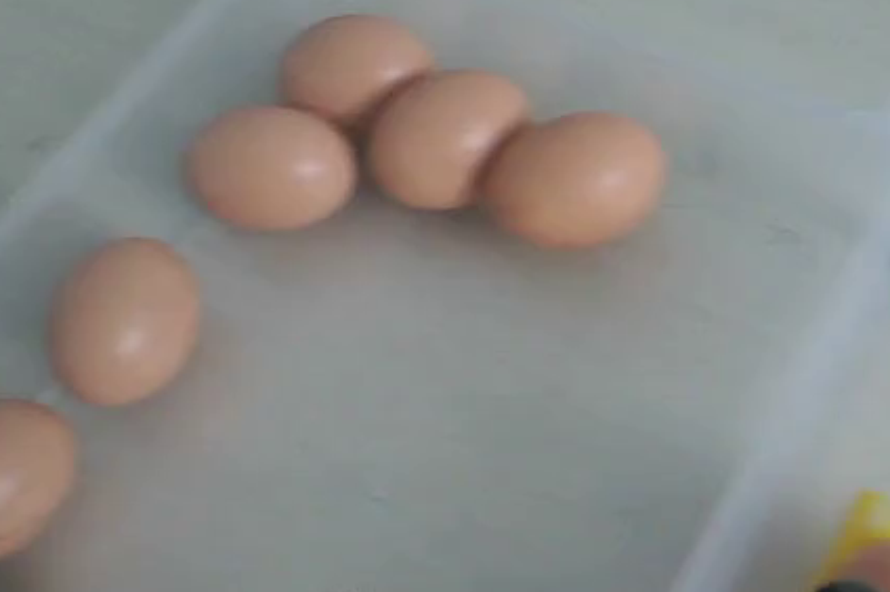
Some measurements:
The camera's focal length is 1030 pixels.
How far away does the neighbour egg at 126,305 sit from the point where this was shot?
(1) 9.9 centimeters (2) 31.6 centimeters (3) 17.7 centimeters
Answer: (2)
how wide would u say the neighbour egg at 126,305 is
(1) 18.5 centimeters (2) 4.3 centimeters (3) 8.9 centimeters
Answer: (2)
